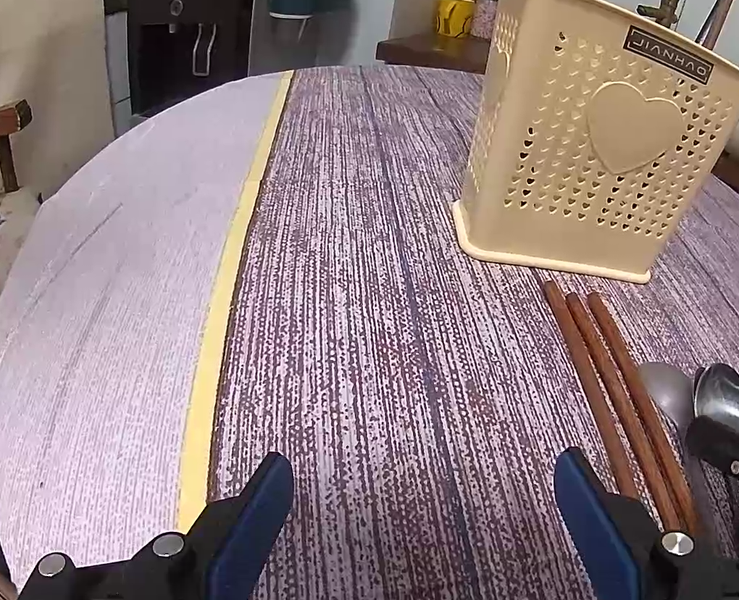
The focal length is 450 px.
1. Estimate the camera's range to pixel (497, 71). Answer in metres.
The camera is 0.198 metres from pixel (497, 71).
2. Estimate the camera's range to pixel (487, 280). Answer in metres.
The camera is 0.232 metres from pixel (487, 280).
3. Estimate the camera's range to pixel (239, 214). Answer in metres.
The camera is 0.257 metres from pixel (239, 214).
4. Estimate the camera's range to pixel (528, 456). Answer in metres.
The camera is 0.156 metres from pixel (528, 456).
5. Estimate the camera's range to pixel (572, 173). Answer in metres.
The camera is 0.205 metres from pixel (572, 173).
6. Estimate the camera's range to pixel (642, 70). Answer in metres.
The camera is 0.159 metres from pixel (642, 70).
